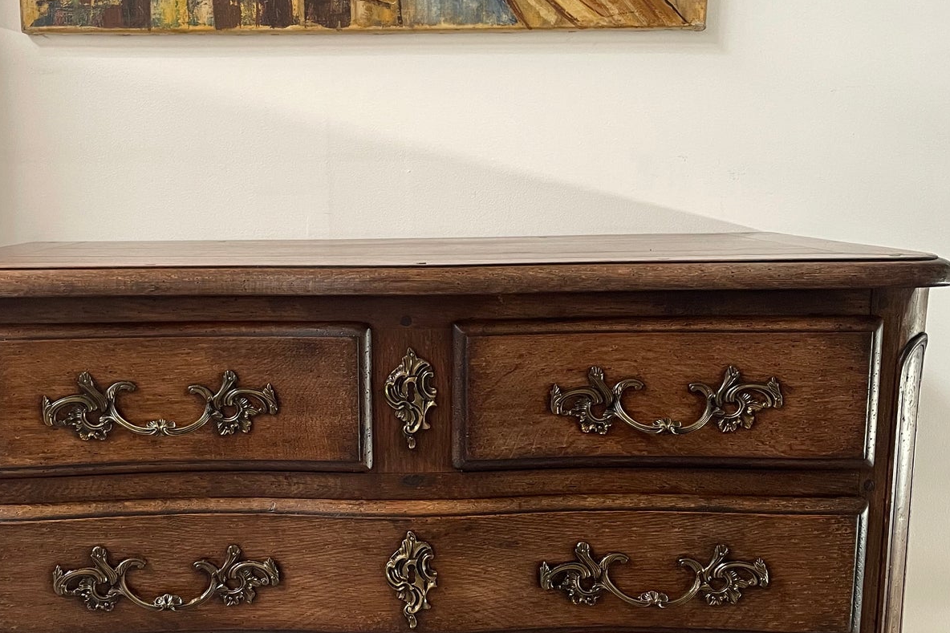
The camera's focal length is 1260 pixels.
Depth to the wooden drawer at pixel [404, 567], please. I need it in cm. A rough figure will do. 144
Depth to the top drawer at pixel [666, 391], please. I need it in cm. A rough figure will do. 141
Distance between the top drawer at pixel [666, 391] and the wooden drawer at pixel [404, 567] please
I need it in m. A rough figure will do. 0.36
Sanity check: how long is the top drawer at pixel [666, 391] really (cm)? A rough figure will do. 46
